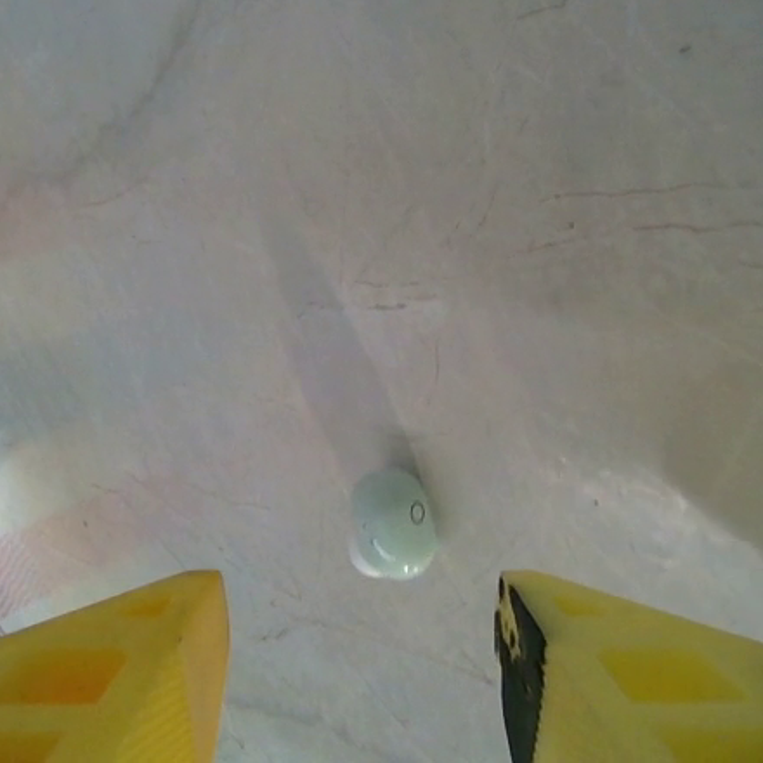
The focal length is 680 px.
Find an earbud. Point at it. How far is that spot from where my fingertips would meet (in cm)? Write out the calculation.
Where the fingertips would meet: pixel (360, 606), depth ≈ 9.3 cm
Earbud: pixel (392, 524), depth ≈ 13.0 cm
Forward = object depth − fingertip depth = 13.0 − 9.3 = 3.7 cm
Right of the fingertips ≈ 0.7 cm
Down from the fingertips ≈ -0.2 cm
Total distance = √(forward² + right² + down²) = √(3.7² + 0.7² + (-0.2)²) = 3.8 cm
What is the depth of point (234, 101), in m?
0.143
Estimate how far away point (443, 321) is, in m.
0.120
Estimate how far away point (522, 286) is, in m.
0.107
